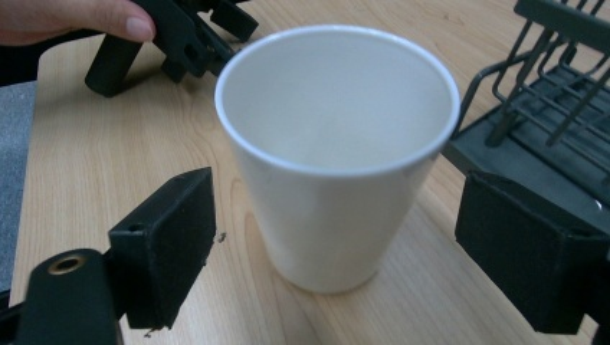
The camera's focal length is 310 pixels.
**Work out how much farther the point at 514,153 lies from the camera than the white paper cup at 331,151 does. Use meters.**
0.03m

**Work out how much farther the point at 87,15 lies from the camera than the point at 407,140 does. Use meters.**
0.06m

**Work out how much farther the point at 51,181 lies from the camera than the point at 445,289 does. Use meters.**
0.05m

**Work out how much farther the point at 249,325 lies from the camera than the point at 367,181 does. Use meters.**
0.07m

